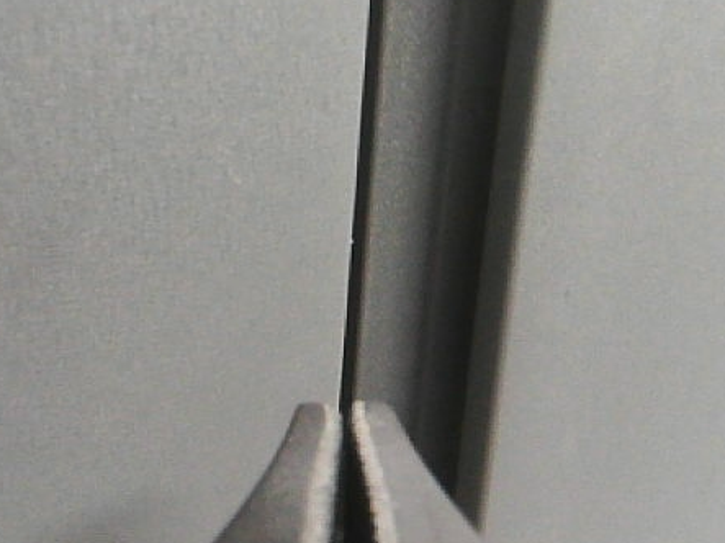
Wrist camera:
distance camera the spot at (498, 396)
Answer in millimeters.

about 208 mm

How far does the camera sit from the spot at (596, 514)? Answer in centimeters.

about 25.1 cm

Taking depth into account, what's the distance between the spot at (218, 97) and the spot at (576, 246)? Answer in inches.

about 4.1 in

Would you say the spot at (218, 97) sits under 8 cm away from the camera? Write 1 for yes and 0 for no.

0

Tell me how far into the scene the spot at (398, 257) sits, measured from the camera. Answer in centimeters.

about 19.6 cm

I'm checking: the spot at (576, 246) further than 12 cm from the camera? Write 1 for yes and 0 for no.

1

